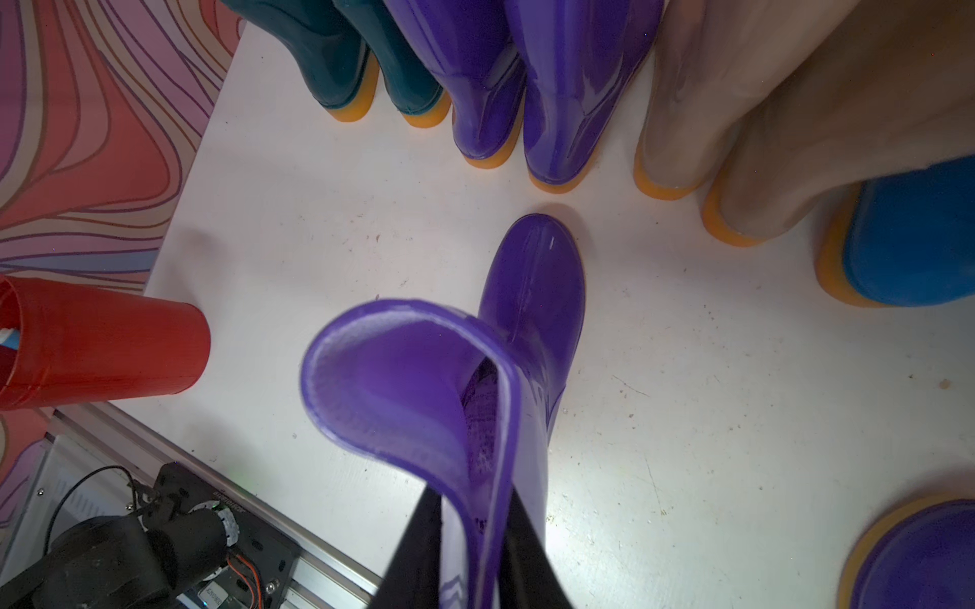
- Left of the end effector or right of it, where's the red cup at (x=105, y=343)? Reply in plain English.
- Left, judging by the image.
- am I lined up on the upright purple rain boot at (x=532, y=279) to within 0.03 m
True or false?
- false
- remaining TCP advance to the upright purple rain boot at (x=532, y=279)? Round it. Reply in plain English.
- Approx. 0.21 m.
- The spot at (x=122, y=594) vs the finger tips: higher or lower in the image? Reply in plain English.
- The spot at (x=122, y=594) is lower in the image.
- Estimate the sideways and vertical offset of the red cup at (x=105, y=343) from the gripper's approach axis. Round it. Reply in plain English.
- You'd move 0.34 m to the left and 0.08 m down.
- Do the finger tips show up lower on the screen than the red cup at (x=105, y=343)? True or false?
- True.
